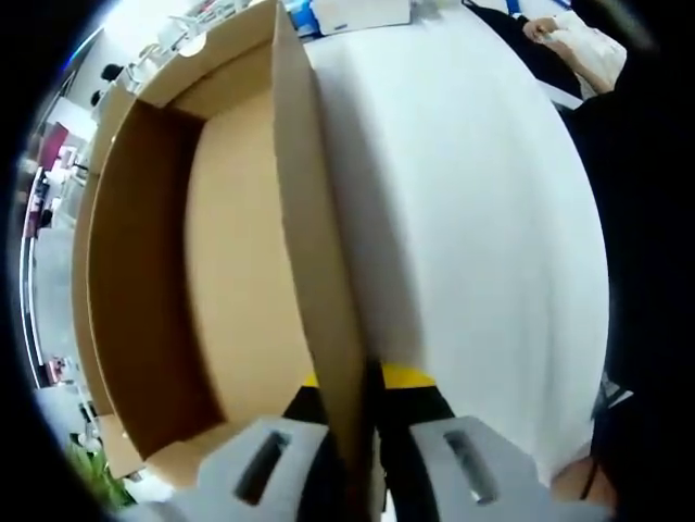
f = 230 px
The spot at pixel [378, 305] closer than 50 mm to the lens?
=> No.
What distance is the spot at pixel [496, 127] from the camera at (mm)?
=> Its depth is about 125 mm.
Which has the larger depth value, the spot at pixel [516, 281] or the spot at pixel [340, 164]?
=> I think the spot at pixel [340, 164].
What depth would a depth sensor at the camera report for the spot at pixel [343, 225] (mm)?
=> Estimated at 134 mm.
